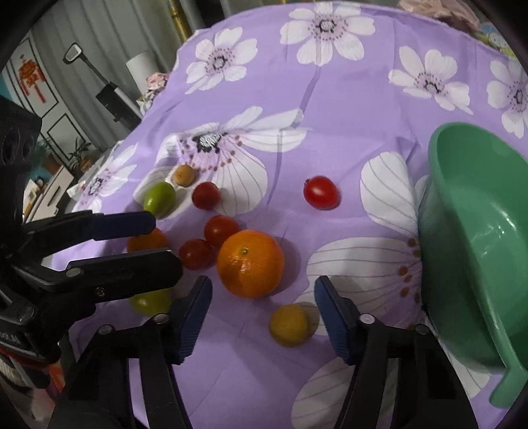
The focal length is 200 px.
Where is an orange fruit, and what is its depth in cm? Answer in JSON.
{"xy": [250, 262], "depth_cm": 11.8}
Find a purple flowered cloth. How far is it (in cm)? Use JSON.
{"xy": [276, 97], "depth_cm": 31.9}
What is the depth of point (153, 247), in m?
0.159
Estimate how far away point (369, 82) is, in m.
0.301
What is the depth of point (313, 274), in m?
0.142
